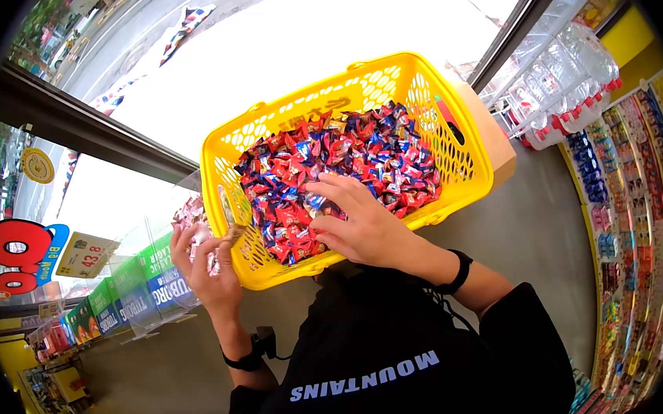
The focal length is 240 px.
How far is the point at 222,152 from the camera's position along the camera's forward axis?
1.451 ft

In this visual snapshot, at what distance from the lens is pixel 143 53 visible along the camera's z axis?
2985mm

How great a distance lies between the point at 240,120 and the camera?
0.40 meters

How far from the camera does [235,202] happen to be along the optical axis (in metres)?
0.45

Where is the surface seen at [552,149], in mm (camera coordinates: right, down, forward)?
(2328, -639, 1650)

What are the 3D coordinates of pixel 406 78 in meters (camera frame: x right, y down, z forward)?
(0.155, -0.270, 0.429)

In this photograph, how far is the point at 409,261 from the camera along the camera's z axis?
302mm

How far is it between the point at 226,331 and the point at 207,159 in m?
0.30

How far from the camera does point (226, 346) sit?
0.30 meters

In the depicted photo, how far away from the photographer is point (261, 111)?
1.320 ft

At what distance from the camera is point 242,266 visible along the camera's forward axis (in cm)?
37.3

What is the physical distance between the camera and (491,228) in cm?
141.6

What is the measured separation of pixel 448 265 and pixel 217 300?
0.33 metres

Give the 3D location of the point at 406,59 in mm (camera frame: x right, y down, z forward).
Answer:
(142, -284, 381)

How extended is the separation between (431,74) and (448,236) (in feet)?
5.36

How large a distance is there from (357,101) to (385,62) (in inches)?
4.51

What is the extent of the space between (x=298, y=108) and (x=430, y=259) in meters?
0.36

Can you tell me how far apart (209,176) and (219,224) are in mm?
93
